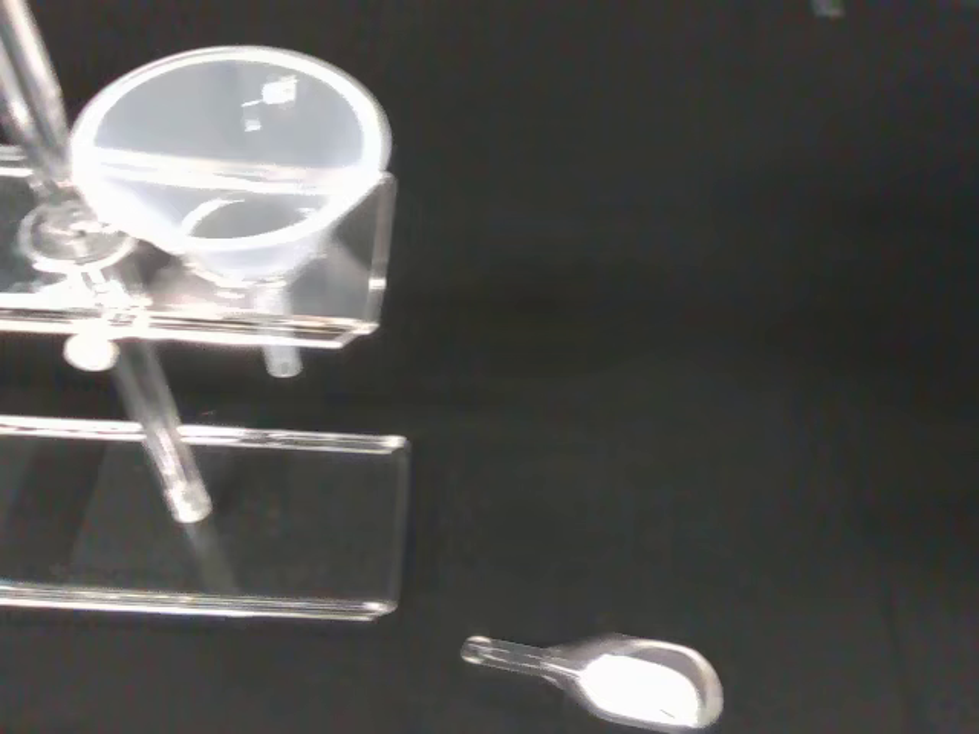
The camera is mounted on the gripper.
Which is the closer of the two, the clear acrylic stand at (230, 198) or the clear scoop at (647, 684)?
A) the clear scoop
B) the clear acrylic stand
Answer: B)
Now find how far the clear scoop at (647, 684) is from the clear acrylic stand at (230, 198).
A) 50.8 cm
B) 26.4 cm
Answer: B)
